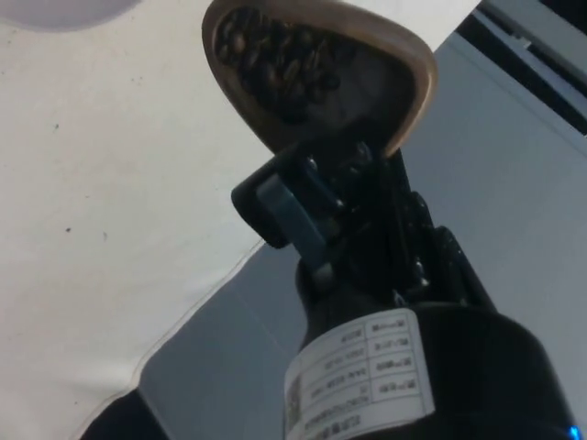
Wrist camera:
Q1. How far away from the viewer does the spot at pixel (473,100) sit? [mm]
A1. 1326

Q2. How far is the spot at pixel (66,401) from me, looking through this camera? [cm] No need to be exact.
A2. 72

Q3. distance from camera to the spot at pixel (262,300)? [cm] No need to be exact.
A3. 150

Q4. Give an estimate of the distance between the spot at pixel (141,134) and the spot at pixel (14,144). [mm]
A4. 96

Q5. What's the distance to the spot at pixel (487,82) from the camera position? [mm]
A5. 1316

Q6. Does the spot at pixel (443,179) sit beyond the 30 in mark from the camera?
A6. yes

